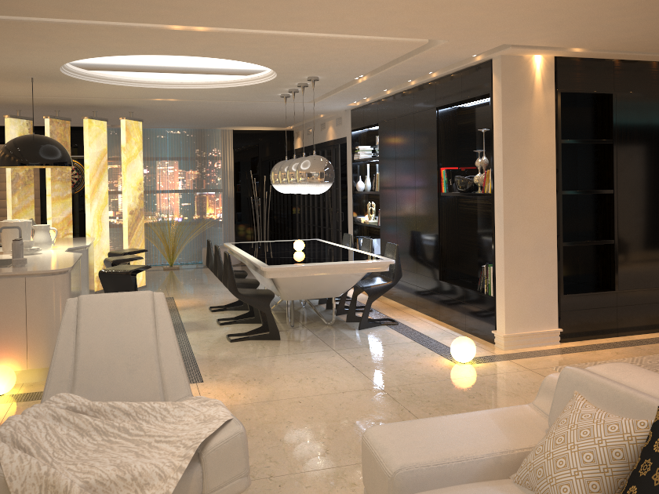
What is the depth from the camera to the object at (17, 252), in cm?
565.9
